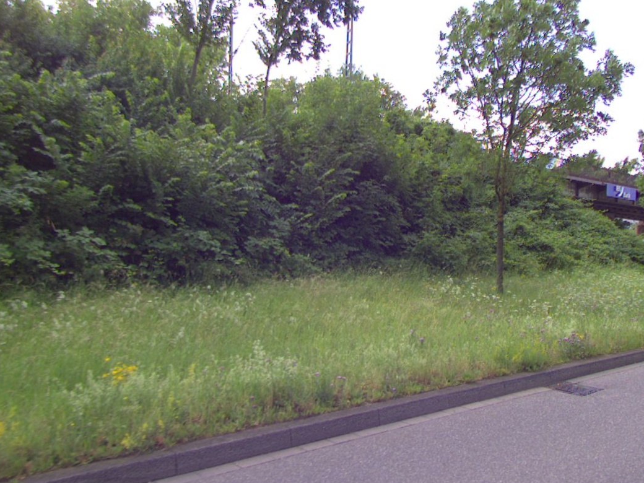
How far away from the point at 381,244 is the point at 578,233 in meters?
10.9

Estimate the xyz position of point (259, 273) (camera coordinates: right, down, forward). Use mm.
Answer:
(-1254, 617, 12215)

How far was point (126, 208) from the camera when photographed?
36.1 feet

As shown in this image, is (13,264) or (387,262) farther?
(387,262)

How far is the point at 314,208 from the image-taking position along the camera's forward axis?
566 inches

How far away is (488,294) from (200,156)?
700 centimetres

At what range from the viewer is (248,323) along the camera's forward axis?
28.9ft

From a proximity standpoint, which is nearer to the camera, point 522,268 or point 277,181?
point 277,181

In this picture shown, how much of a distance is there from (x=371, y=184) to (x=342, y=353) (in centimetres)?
991

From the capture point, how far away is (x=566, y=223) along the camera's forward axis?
25.9 m

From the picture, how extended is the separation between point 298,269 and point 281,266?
0.80m

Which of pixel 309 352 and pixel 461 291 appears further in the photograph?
pixel 461 291

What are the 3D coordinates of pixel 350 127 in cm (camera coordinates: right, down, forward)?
(74, -290, 1628)

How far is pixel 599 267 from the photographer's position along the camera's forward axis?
838 inches

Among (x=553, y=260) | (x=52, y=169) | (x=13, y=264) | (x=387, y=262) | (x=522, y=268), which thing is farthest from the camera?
(x=553, y=260)

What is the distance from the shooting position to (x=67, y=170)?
10414 mm

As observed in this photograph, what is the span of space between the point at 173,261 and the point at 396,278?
5.51 m

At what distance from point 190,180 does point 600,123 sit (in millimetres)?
9320

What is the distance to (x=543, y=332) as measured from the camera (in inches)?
336

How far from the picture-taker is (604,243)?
922 inches

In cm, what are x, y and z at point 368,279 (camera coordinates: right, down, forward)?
(101, 79, 1319)

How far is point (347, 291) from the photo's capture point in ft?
38.0

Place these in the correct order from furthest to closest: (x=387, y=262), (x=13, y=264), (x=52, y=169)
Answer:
1. (x=387, y=262)
2. (x=52, y=169)
3. (x=13, y=264)
